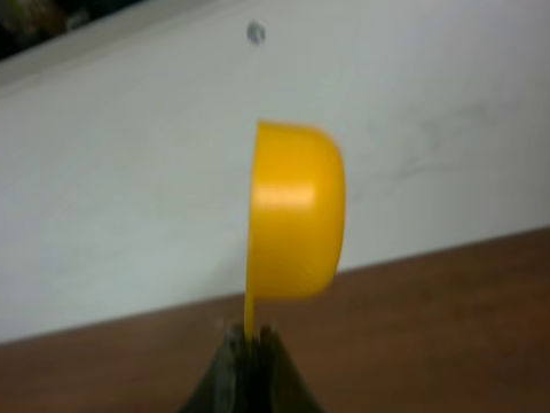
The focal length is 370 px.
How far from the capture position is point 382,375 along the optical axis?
1.307 ft

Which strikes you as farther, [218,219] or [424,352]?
[218,219]

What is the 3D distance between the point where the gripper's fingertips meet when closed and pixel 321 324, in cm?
40.1

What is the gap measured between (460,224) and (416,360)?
0.188m

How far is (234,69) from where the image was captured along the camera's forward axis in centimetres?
38.1

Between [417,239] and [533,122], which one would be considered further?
[417,239]

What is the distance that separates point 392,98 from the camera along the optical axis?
15.70 inches

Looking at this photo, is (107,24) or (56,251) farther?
(56,251)

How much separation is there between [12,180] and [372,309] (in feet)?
1.579

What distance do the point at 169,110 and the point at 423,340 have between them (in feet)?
1.240

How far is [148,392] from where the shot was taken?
1.520 ft

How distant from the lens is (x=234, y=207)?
0.473 metres

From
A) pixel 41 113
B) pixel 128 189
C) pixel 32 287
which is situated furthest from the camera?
pixel 32 287

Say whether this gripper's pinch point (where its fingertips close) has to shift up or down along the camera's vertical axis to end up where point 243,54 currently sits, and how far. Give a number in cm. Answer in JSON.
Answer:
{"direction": "up", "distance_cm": 18.8}

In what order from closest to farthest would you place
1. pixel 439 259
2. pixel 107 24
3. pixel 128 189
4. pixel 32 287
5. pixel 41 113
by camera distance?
pixel 107 24, pixel 41 113, pixel 128 189, pixel 439 259, pixel 32 287

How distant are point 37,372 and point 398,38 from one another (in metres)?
0.664

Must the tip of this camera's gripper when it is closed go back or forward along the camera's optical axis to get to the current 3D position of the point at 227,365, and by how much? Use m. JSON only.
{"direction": "back", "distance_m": 0.026}

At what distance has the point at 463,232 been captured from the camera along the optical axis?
1.635 ft

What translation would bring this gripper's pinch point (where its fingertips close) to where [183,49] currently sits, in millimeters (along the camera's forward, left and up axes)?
(275, 87, 193)

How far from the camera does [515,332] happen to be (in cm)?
39.7

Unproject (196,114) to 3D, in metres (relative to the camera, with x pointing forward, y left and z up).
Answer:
(0.407, 0.087, 0.102)

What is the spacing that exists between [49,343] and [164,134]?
42.9 cm

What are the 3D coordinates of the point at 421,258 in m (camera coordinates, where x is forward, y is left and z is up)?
(0.512, -0.197, -0.071)

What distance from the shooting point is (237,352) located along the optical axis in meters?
0.075

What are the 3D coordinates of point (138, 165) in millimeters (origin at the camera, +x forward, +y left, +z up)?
(440, 165, 49)

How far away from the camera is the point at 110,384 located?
49.0 centimetres

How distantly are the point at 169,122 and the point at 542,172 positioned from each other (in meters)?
0.438
